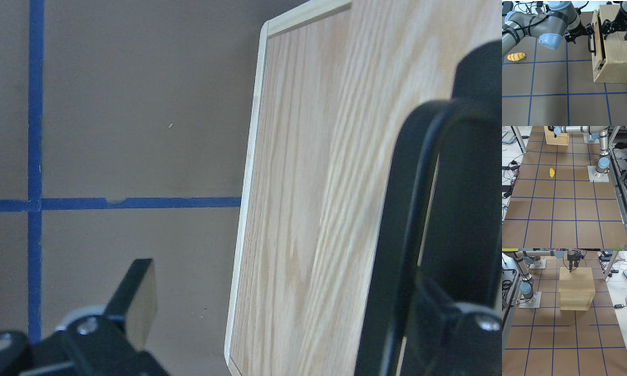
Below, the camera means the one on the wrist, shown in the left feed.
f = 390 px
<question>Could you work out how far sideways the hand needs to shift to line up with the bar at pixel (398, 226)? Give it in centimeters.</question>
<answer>right by 4.0</answer>
